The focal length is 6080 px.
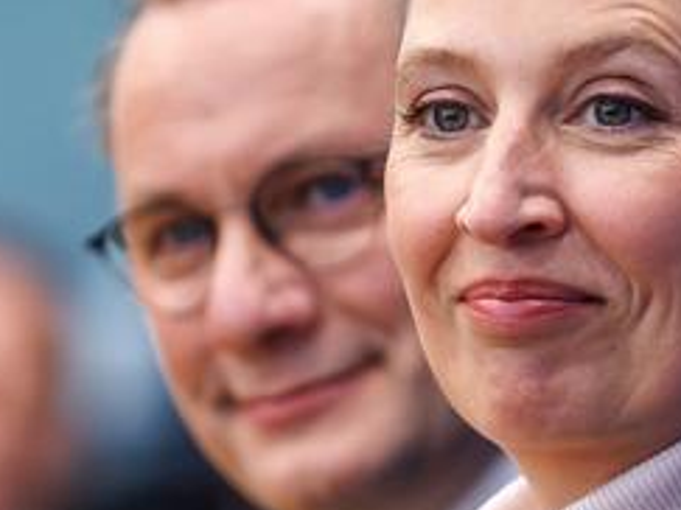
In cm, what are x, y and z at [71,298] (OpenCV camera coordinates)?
(-53, 9, 1201)

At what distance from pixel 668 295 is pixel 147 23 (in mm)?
1269

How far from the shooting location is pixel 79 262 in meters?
12.5

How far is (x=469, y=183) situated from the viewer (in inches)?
125

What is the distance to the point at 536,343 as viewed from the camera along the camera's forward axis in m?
3.16

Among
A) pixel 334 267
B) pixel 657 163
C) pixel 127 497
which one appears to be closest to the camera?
pixel 657 163

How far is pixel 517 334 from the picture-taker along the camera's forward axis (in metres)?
3.16

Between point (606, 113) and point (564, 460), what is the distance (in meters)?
0.19

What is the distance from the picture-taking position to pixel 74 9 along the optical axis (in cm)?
1309

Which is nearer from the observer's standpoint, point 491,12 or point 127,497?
point 491,12

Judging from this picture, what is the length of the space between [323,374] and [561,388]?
967 millimetres

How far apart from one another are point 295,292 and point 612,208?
0.99m

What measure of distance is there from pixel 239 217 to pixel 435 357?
850 mm

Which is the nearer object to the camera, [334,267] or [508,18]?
[508,18]

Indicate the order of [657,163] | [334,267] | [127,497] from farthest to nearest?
1. [127,497]
2. [334,267]
3. [657,163]

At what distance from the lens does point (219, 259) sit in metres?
4.11

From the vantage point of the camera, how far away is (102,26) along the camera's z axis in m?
13.2

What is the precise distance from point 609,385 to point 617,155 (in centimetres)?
12

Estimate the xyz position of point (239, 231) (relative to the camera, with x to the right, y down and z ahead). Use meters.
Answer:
(-0.07, -0.02, 4.12)

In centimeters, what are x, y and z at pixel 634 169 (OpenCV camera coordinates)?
(15, -4, 312)

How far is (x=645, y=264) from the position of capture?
312 centimetres

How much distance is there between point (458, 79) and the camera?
10.6 feet
